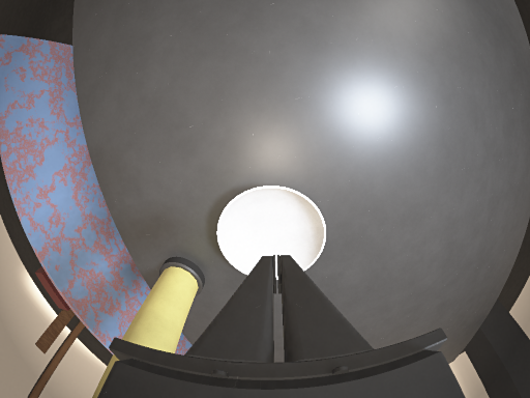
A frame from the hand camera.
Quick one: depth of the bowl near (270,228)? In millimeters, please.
It's about 323 millimeters away.
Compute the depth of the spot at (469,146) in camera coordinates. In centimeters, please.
25.6 centimeters from the camera.
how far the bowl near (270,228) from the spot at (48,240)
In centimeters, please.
Just about 51.8 centimeters.
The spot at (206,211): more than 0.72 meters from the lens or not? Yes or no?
No.
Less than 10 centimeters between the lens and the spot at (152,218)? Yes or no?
No.
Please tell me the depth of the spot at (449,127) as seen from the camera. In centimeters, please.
25.0 centimeters, roughly.
